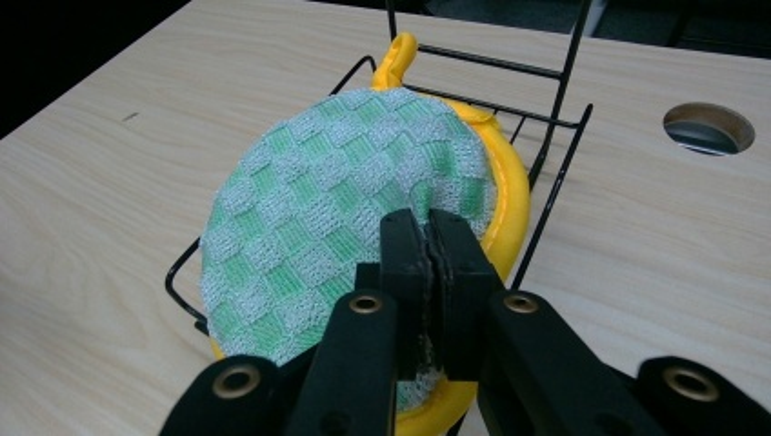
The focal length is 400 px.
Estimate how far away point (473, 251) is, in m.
0.085
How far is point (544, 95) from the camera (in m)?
0.295
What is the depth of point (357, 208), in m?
0.116
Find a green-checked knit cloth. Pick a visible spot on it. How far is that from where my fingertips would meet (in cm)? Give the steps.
Where the fingertips would meet: pixel (415, 248), depth ≈ 11.2 cm
Green-checked knit cloth: pixel (379, 153), depth ≈ 12.5 cm
Ahead = object depth - fingertip depth = 12.5 - 11.2 = 1.3 cm
Right of the fingertips ≈ -1.1 cm
Down from the fingertips ≈ -2.9 cm
Straight-line distance = √(ahead² + right² + down²) = √(1.3² + (-1.1)² + (-2.9)²) = 3.4 cm
